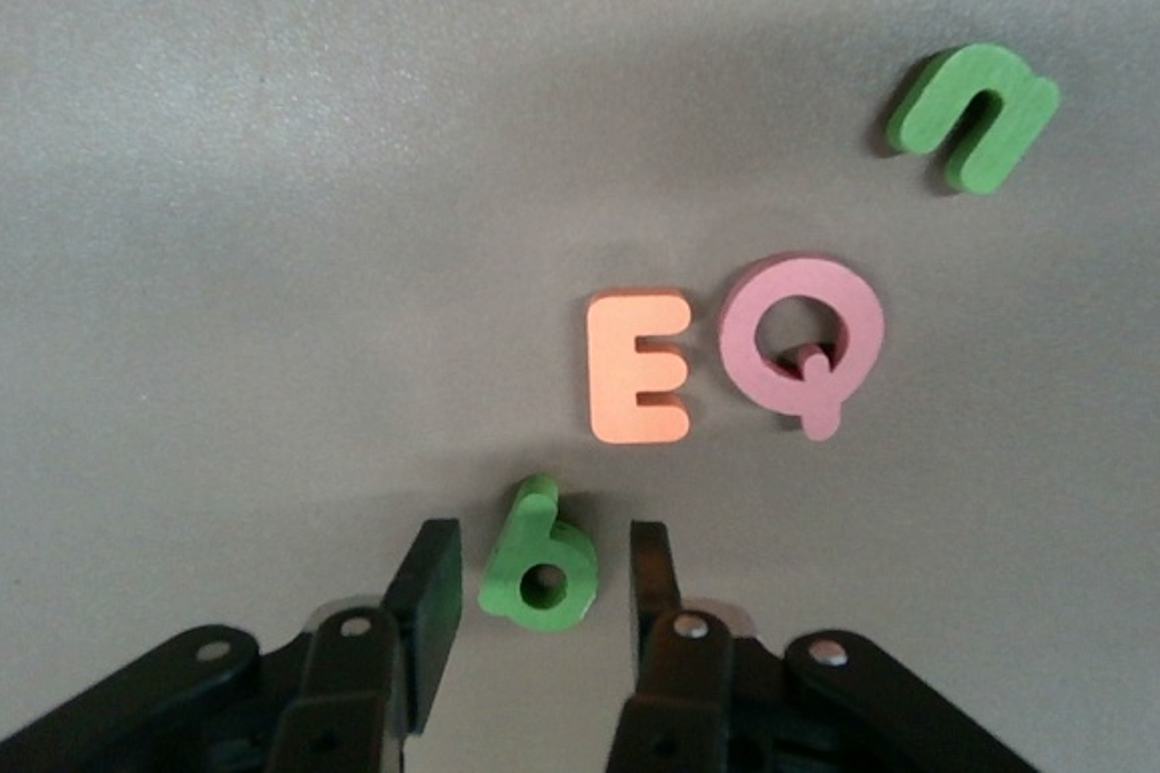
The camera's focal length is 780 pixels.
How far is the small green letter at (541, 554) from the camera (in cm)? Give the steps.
Physical span ≈ 2.4 cm
Edge pixels: (499, 538), (599, 578)
Apparent span = √((599 − 499)² + (578 − 538)²) = 108 px
Depth = focal length × physical span / apparent span = 780 × 2.4 / 108 = 17.3 cm
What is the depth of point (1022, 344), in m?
0.16
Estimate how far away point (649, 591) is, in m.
0.13
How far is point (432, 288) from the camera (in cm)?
16.3
